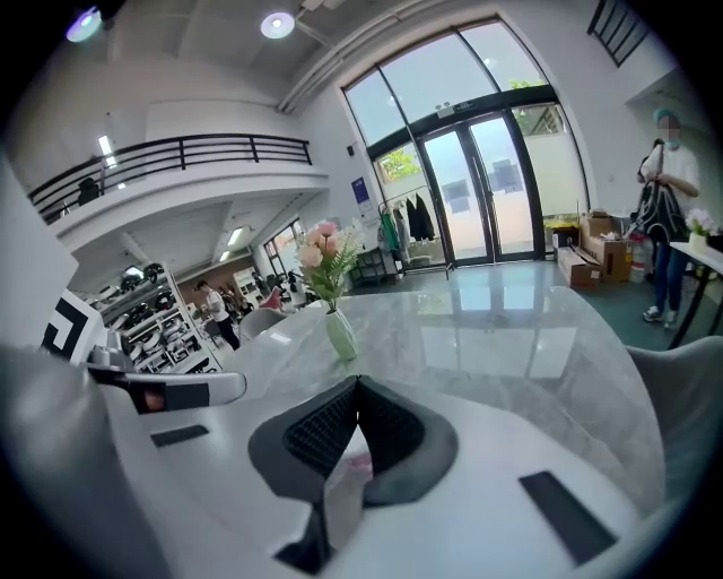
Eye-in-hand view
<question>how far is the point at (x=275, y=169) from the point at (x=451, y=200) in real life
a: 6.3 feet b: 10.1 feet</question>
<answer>b</answer>
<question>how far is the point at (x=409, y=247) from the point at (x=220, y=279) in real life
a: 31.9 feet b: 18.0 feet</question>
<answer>b</answer>
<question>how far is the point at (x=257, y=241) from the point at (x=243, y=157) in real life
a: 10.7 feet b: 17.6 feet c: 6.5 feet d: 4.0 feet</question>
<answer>a</answer>
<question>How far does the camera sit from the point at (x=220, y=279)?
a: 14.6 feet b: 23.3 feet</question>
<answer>a</answer>
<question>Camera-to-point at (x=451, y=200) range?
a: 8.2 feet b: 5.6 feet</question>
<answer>a</answer>
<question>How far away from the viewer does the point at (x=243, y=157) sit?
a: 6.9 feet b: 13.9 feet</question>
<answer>a</answer>
